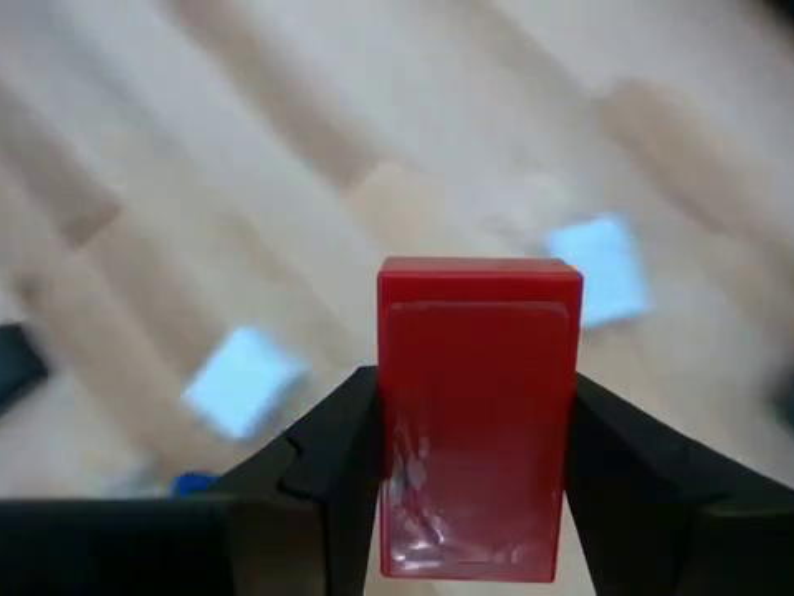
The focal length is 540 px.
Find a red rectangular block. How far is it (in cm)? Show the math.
Location: (478, 315)
Endpoints: (386, 417), (567, 421)
Span in the image = √((567 - 386)² + (421 - 417)²) = 181 px
Actual span ≈ 3.1 cm
Depth = focal length · actual span / span in the image = 540 · 3.1 / 181 = 9.2 cm
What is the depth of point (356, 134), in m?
0.295
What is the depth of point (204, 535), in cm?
3.6
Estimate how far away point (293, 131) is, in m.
0.300
